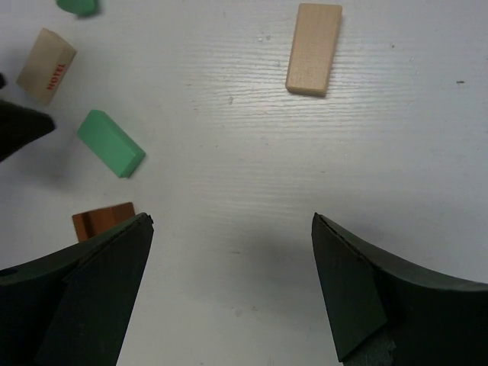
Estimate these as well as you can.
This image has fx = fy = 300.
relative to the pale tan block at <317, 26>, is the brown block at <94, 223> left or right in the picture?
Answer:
left
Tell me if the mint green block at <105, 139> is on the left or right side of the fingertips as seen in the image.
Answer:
left
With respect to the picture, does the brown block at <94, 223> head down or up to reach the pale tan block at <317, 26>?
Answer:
up
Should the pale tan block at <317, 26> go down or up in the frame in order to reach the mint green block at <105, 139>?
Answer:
down
